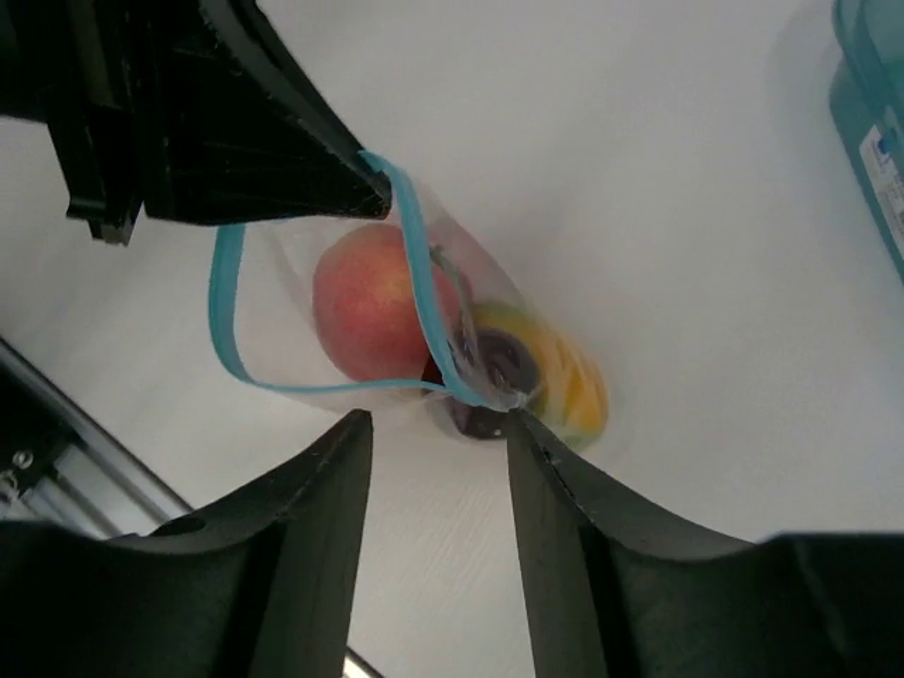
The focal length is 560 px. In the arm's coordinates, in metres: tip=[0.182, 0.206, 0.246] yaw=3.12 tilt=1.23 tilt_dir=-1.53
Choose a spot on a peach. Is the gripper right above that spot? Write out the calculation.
Peach: pixel (365, 314)
Spot straight below the gripper: (499, 496)
Offset right in the image ~ -0.045 m
Offset up in the image ~ 0.063 m
Image right, in the arm's axes = (cos(yaw), sin(yaw)) = (cos(3.12), sin(3.12)) = (-1.000, 0.022)
Image up, in the arm's axes = (-sin(yaw), cos(yaw)) = (-0.022, -1.000)
Move = offset right * image right + offset up * image up = -0.045 * (-1.000, 0.022) + 0.063 * (-0.022, -1.000) = (0.044, -0.064) m
Goal = tip + move = (0.182, 0.206) + (0.044, -0.064) = (0.226, 0.142) m
Length of the move = sqrt(0.044**2 + (-0.064)**2) = 0.078 m
Lined up (within 0.02 m)? 0.078 >= 0.02, so no
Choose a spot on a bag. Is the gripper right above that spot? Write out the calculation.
Bag: pixel (336, 314)
Spot straight below the gripper: (499, 496)
Offset right in the image ~ -0.060 m
Offset up in the image ~ 0.066 m
Image right, in the arm's axes = (cos(yaw), sin(yaw)) = (cos(3.12), sin(3.12)) = (-1.000, 0.022)
Image up, in the arm's axes = (-sin(yaw), cos(yaw)) = (-0.022, -1.000)
Move = offset right * image right + offset up * image up = -0.060 * (-1.000, 0.022) + 0.066 * (-0.022, -1.000) = (0.059, -0.067) m
Goal = tip + move = (0.182, 0.206) + (0.059, -0.067) = (0.241, 0.139) m
Length of the move = sqrt(0.059**2 + (-0.067)**2) = 0.089 m
Lined up (within 0.02 m)? 0.089 >= 0.02, so no
